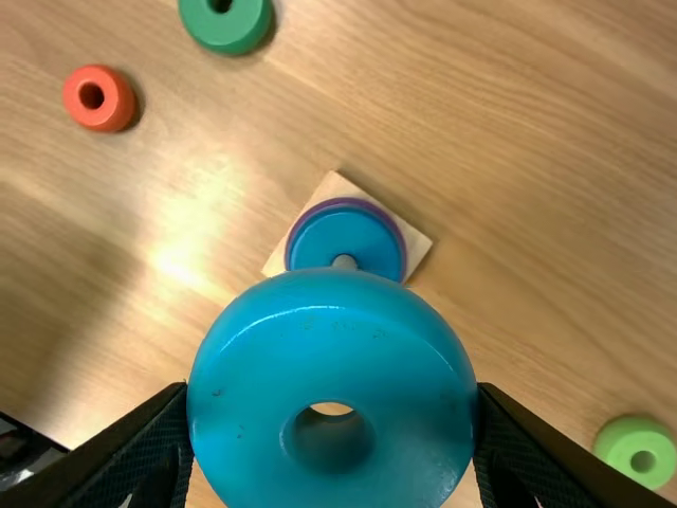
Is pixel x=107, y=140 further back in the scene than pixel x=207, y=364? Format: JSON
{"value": true}
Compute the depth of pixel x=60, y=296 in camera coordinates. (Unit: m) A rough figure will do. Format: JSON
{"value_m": 0.31}
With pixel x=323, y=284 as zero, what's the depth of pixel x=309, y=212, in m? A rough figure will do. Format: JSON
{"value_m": 0.16}
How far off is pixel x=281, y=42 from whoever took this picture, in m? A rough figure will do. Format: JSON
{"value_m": 0.27}
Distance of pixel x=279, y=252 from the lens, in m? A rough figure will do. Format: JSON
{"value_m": 0.28}
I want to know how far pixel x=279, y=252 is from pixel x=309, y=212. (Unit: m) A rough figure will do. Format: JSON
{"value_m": 0.05}
